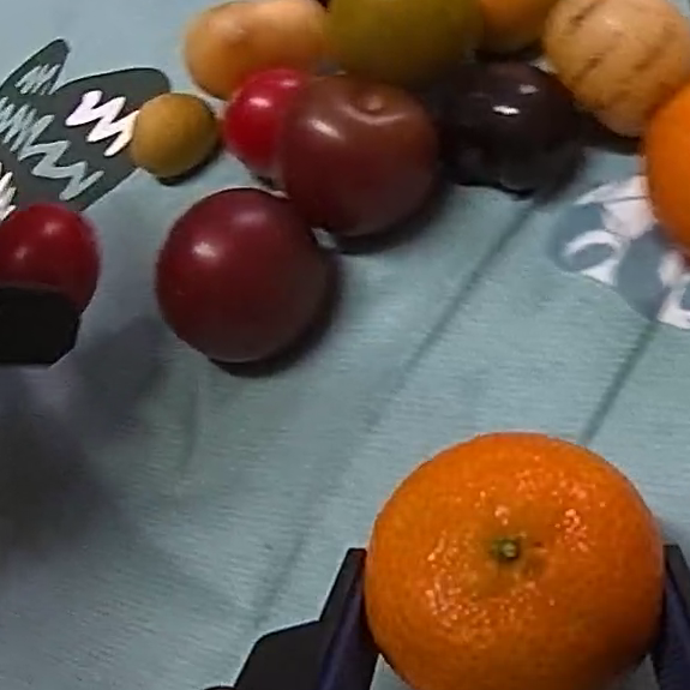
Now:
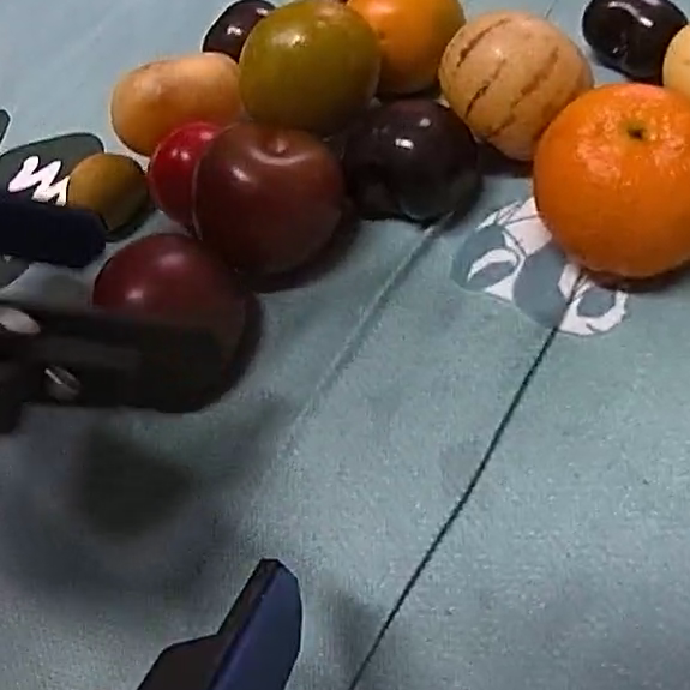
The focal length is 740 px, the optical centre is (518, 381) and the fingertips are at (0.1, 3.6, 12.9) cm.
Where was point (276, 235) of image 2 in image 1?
[365, 196]
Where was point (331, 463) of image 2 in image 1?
[416, 445]
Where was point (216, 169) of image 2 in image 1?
[303, 123]
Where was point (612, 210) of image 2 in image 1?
out of view
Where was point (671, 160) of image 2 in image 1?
out of view
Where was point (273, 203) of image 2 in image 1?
[363, 163]
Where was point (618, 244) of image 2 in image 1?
out of view
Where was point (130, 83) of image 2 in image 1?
[207, 21]
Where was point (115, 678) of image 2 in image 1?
[172, 655]
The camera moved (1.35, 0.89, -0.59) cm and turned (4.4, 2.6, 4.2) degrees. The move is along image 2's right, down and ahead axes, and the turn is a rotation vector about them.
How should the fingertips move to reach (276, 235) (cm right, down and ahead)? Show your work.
Same point in image 1: (365, 196)
Lens distortion: too large to triangulate
Depth by eye ≈ 16.8 cm
Right of the camera ≈ -5.8 cm
Down from the camera ≈ -3.5 cm
From the fingertips = (right, down, depth) − fingertips = (-5.8, -3.5, 16.8) − (0.1, 3.6, 12.9) = (-5.9, -7.1, 3.9) cm
Between the fingers? no
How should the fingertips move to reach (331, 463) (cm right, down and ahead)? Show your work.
Same point in image 1: (416, 445)
Lens distortion: small
With the camera's turn undone = (416, 445) rotated by (-4.4, -2.6, -4.2) degrees = (388, 512)
Disparity in x = 388 − 331 = 57 px
Pixels from centre = 388 − 518 = -130 px
Depth = (focal length × move right − pixels from centre × move ahead) ÷ disparity = (740 × 1.35 − (-130) × (-0.59)) ÷ 57 = (999 − 76.7) ÷ 57 = 922.3 ÷ 57 = 16.2 cm
Right of the camera = (x − centre x) × depth ÷ focal length = (331 − 518) × 16.2 ÷ 740 = -4.1 cm
Down from the camera = (y − centre y) × depth ÷ focal length = (463 − 381) × 16.2 ÷ 740 = 1.8 cm
From the fingertips = (right, down, depth) − fingertips = (-4.1, 1.8, 16.2) − (0.1, 3.6, 12.9) = (-4.2, -1.8, 3.3) cm
Between the fingers? no
